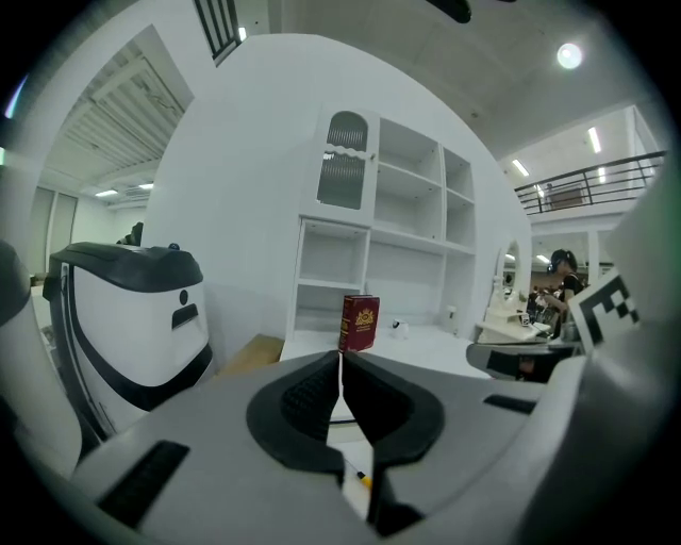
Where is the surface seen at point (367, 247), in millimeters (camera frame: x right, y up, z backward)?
(118, 103, -657)

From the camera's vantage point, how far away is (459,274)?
0.897m

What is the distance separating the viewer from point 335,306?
0.896m

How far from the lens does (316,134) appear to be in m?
0.581

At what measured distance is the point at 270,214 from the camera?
82.2 cm

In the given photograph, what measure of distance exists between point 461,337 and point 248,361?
1.136 m

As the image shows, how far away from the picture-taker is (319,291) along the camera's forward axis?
87.8 centimetres

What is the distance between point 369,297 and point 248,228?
0.733m

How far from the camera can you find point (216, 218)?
2.515 ft

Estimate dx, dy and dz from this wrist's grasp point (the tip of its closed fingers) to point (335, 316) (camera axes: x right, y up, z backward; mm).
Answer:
(-28, -200, -784)

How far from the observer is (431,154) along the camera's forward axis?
78.4 cm

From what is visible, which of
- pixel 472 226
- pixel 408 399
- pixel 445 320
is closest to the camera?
pixel 408 399

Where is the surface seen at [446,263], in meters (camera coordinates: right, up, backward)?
(0.758, 0.062, -1.016)

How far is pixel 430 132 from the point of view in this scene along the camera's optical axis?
3.179 ft

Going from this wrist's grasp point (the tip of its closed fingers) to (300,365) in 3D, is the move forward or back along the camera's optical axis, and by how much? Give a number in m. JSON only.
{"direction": "back", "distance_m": 0.029}

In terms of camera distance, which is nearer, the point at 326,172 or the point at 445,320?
the point at 326,172

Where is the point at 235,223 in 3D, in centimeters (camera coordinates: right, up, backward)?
(-57.9, 27.5, -79.0)

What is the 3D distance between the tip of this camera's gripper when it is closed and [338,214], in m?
0.578

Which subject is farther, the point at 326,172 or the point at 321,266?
the point at 321,266

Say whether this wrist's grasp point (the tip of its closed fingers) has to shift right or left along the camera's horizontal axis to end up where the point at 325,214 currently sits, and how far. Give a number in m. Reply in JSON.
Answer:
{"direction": "left", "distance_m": 0.063}

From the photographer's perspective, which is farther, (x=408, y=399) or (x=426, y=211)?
(x=426, y=211)

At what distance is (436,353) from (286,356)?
2.075ft

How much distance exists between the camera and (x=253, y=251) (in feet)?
2.680

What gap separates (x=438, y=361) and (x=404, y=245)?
0.628 m

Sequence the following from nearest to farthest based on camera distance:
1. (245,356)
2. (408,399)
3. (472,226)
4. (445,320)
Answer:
1. (408,399)
2. (245,356)
3. (472,226)
4. (445,320)

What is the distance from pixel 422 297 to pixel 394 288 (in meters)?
0.238

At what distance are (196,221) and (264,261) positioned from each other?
504mm
